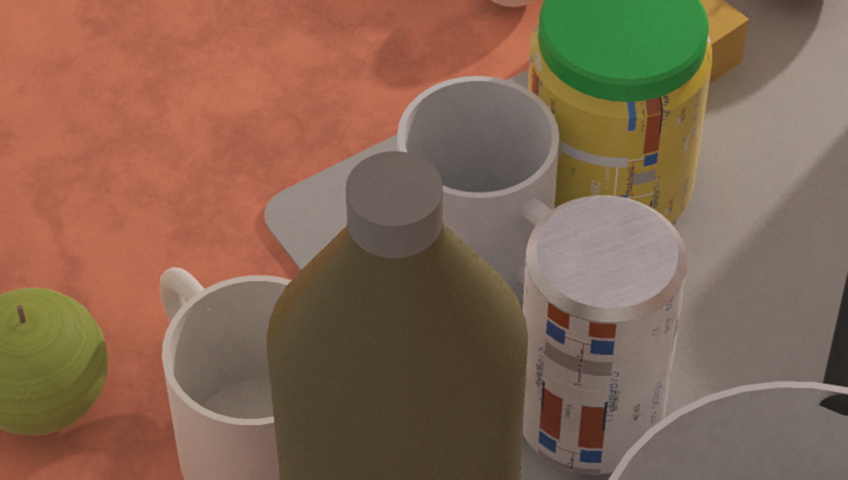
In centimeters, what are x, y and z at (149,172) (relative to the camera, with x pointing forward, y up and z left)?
(108.4, 3.3, 13.6)

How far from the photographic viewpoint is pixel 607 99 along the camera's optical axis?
0.971 m

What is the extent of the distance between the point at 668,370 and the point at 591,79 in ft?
0.439

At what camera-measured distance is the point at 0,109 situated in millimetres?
1110

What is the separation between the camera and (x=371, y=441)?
2.318 feet

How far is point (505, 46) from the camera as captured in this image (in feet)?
3.729

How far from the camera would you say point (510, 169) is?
3.428 feet

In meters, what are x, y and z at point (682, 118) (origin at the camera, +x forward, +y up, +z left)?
(0.989, 0.055, -0.117)

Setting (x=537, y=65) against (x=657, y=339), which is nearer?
(x=657, y=339)

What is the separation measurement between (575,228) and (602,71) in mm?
96

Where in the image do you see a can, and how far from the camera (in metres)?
(599, 329), 0.880 metres

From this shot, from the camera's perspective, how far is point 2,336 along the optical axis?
3.111 feet

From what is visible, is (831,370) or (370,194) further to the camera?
(831,370)

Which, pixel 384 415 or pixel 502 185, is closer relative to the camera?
pixel 384 415

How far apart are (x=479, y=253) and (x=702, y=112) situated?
4.87 inches

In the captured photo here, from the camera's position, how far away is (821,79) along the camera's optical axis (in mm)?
1117

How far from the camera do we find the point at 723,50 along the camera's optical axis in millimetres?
1103

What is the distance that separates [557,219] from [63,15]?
1.199 ft
